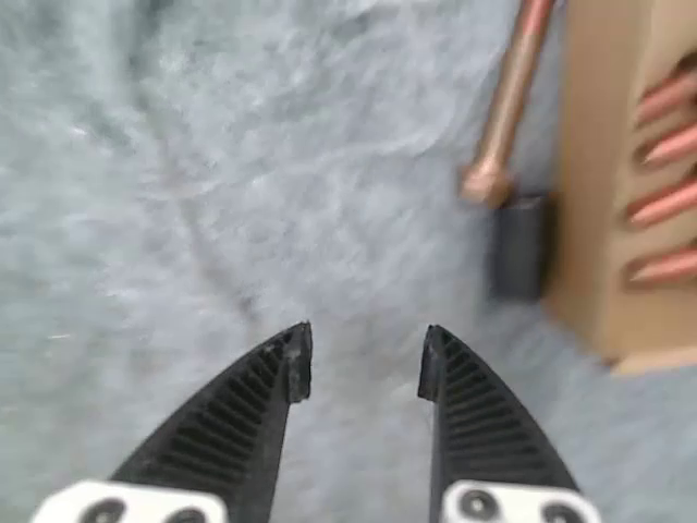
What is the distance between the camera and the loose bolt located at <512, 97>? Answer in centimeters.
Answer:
16.2 centimeters
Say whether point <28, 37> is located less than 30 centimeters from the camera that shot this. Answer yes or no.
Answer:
yes
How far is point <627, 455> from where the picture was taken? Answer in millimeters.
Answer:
215 millimeters
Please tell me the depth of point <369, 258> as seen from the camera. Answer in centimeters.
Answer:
16.6 centimeters
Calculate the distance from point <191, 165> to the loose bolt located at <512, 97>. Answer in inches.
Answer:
4.1 inches
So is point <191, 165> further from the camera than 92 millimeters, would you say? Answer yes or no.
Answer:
yes
